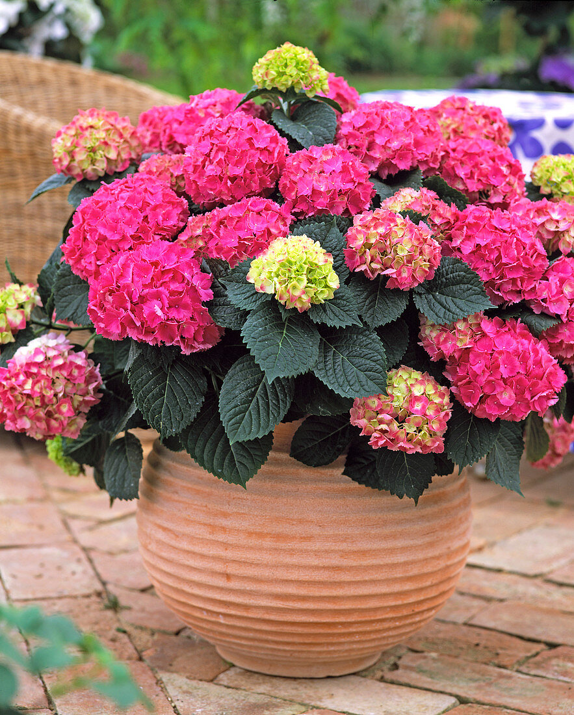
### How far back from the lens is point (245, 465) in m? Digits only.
1.64

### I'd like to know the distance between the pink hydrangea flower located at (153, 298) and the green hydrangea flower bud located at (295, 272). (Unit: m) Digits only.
0.18

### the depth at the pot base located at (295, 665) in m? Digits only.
1.87

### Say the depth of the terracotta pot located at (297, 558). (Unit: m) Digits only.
1.71

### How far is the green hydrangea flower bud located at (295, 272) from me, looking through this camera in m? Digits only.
1.53

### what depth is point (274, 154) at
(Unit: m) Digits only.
1.69

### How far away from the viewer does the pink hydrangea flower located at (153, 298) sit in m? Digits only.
1.55

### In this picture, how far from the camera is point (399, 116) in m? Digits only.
1.76

